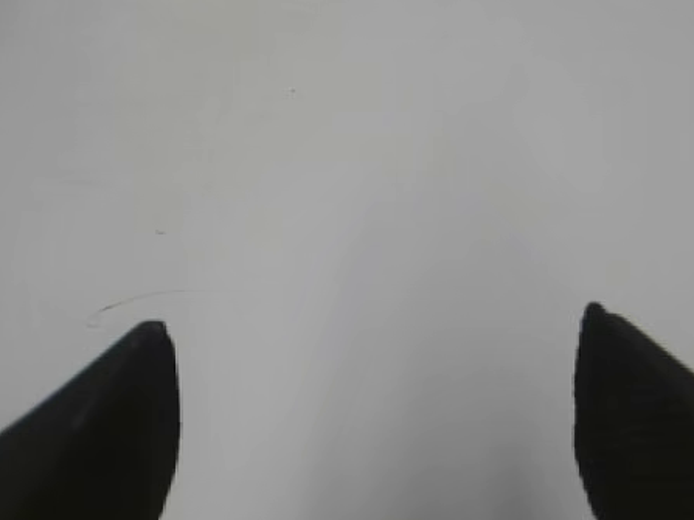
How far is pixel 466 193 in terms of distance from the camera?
407 mm

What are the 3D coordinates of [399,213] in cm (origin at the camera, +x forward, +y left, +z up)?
(40.0, -2.8, 2.5)

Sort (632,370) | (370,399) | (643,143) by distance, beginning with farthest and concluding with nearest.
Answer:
(643,143)
(370,399)
(632,370)

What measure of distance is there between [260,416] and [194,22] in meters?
0.262

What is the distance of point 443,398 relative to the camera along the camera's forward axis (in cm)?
34.7

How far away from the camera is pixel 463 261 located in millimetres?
384

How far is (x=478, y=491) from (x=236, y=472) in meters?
0.102

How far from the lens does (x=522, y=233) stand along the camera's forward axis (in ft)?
1.291

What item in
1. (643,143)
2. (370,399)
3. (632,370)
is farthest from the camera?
(643,143)

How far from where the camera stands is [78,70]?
45.3 centimetres

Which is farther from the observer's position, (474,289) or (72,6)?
(72,6)

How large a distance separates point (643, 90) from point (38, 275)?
1.154ft

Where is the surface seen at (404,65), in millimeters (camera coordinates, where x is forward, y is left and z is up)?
(458, -35, 119)

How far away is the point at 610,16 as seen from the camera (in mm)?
482

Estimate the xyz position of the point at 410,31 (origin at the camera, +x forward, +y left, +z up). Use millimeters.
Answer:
(474, -40, 145)

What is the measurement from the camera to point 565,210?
1.316 feet

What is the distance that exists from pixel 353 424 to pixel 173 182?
16.4 cm

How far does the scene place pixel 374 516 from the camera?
12.64 inches

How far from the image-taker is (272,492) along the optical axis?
32.6 cm

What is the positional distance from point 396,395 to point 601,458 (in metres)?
0.241

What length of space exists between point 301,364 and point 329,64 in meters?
0.196

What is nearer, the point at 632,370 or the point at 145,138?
the point at 632,370
